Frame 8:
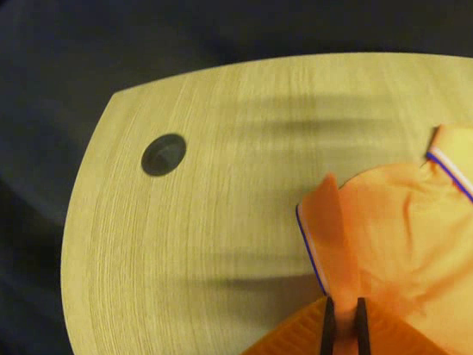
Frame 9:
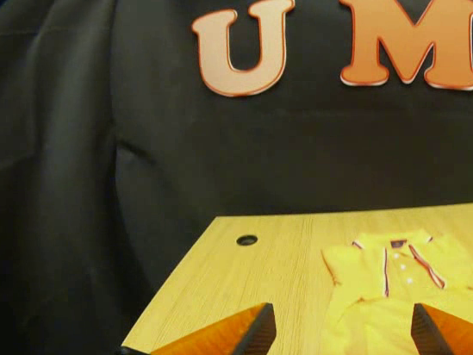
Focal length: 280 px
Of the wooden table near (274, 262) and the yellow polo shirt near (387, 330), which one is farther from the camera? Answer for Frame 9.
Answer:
the wooden table
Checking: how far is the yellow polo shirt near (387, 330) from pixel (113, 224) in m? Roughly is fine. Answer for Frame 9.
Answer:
about 0.78 m
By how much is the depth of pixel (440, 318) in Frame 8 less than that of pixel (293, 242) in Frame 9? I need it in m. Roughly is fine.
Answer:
0.53 m
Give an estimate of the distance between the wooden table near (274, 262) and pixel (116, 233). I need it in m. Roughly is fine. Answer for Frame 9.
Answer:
about 0.51 m
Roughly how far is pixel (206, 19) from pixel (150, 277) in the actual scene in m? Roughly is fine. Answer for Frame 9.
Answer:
about 0.93 m
